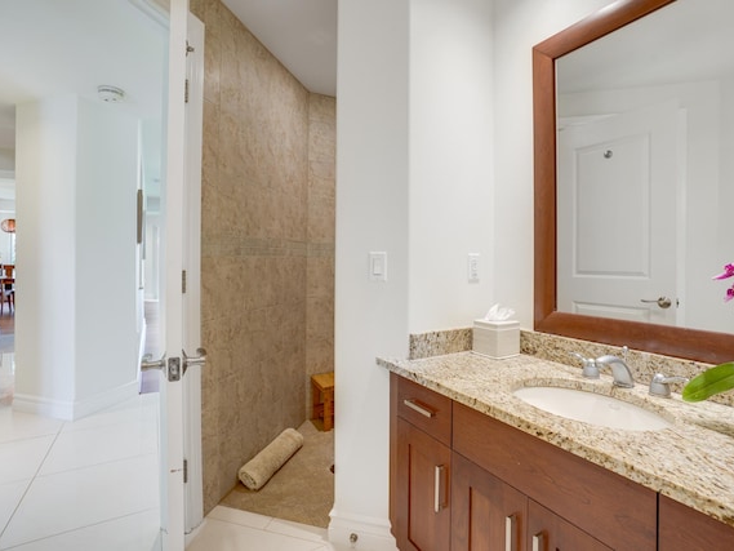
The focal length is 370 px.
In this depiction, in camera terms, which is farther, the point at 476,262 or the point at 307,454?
the point at 307,454

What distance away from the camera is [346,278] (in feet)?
5.37

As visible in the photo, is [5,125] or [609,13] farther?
[5,125]

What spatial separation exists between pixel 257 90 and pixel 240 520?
2.40m

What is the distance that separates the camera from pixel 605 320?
1327 mm

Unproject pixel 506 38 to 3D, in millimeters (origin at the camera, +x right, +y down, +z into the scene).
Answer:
(626, -1067, 1660)

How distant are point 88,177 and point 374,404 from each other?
2.93m

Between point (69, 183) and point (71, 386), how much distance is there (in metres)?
1.57

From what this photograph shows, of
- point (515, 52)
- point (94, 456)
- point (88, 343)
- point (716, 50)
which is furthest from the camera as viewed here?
point (88, 343)

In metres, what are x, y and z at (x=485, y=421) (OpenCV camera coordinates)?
(0.34, 0.42, 1.06)

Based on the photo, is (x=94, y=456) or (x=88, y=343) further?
(x=88, y=343)

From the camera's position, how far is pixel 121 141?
3172 mm

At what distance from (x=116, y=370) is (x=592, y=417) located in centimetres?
352

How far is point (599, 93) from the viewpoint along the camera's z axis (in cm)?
139

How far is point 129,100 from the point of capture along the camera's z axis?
9.52 feet

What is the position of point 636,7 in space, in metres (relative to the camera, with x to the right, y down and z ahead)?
(0.89, -0.89, 1.22)

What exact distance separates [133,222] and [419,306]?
3001 mm

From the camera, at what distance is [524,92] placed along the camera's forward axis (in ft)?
5.23

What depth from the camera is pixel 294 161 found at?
2.76 m

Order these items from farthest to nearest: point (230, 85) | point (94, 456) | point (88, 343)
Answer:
point (88, 343) → point (94, 456) → point (230, 85)

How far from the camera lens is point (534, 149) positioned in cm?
154

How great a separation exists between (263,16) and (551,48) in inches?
60.5

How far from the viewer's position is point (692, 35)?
1.15 metres
